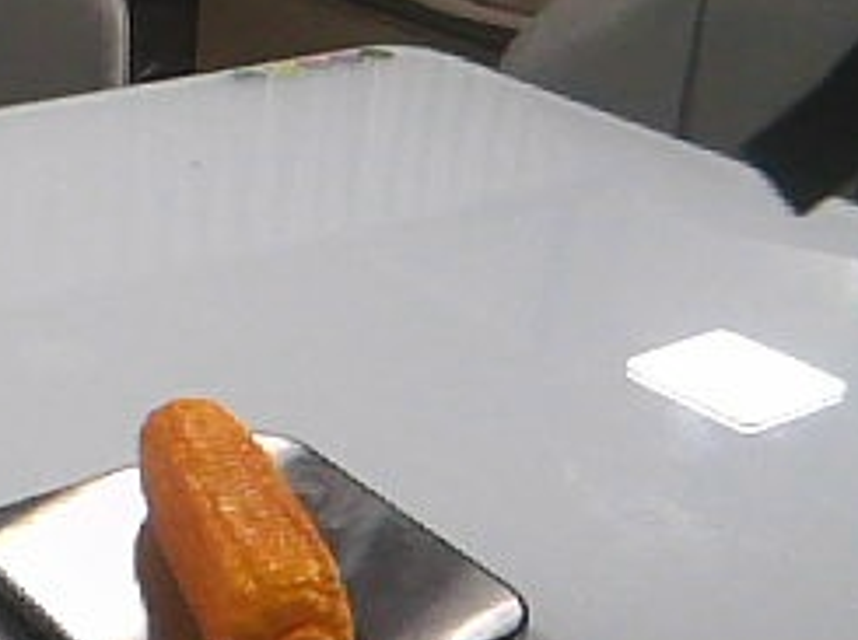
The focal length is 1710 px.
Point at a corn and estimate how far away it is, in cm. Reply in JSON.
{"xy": [236, 536], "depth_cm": 49.2}
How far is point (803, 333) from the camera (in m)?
0.829
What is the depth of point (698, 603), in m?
0.613
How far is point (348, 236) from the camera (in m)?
0.917
